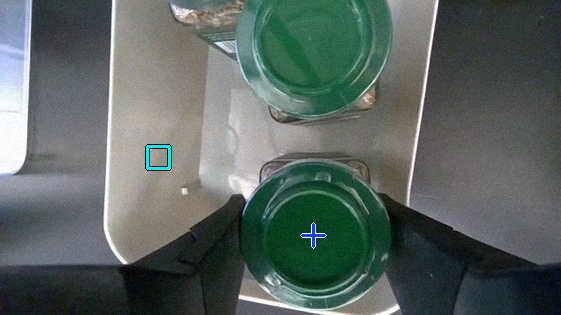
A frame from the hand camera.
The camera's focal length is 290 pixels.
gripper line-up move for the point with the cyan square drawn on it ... Left 7.9 cm; up 0.3 cm.
